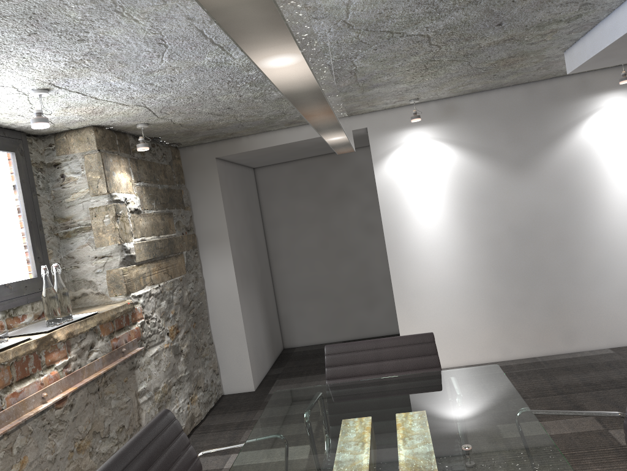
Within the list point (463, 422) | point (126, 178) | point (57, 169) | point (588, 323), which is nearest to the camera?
point (463, 422)

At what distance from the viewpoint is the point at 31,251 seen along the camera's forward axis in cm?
305

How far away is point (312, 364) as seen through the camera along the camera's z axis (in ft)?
17.0

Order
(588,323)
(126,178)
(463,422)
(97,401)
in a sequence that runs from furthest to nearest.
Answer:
(588,323), (126,178), (97,401), (463,422)

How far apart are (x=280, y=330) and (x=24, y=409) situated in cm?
385

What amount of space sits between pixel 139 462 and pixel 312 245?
4.40m

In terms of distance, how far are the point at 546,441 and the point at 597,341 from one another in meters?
3.26

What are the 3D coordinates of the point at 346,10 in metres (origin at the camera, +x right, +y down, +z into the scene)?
(0.12, -0.85, 2.06)

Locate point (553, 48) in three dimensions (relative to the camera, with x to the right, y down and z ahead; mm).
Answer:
(1424, -1108, 3227)

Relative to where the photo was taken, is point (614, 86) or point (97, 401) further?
point (614, 86)

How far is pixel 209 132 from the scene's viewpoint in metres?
4.11

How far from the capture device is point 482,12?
7.69ft

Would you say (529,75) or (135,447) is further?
(529,75)

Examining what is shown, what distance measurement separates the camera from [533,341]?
4.33 m

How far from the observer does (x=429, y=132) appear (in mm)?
4343

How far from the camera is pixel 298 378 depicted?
189 inches

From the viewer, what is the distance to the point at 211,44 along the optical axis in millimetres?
2192

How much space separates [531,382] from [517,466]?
270 centimetres

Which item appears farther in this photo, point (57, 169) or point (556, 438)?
point (57, 169)

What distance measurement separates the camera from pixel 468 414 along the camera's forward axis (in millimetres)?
1703

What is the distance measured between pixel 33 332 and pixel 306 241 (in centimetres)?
364

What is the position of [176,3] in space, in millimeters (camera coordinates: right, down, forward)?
(-444, -748, 1752)

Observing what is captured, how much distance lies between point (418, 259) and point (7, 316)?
293cm
